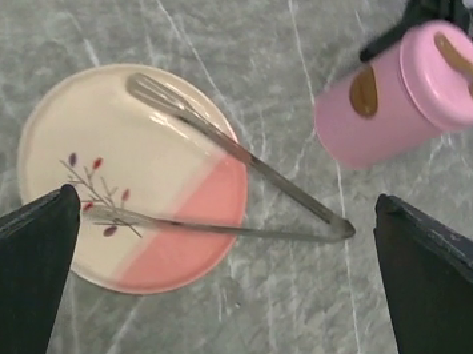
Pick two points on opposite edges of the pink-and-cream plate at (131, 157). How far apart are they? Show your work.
Real size ≈ 20.9 cm
Edges: (67, 79), (205, 273)
Size in the image = √((205 - 67)² + (273 - 79)²) = 238 px
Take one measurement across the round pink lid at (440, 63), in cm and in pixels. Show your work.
Real size ≈ 11.3 cm
Edges: (421, 25), (471, 125)
Size in the image = √((471 - 421)² + (125 - 25)²) = 112 px
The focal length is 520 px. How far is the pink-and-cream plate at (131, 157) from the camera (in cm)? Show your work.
Distance = focal length × real size / size in the image = 520 × 20.9 / 238 = 45.7 cm
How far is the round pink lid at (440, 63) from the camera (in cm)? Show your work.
Distance = focal length × real size / size in the image = 520 × 11.3 / 112 = 52.5 cm
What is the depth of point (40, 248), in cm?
12.3
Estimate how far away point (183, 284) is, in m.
0.443
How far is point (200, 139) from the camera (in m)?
0.508
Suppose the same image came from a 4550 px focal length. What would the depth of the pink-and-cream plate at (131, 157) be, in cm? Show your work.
Distance = focal length × real size / size in the image = 4550 × 20.9 / 238 = 399.6 cm
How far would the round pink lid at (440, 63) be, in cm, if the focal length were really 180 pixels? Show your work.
Distance = focal length × real size / size in the image = 180 × 11.3 / 112 = 18.2 cm
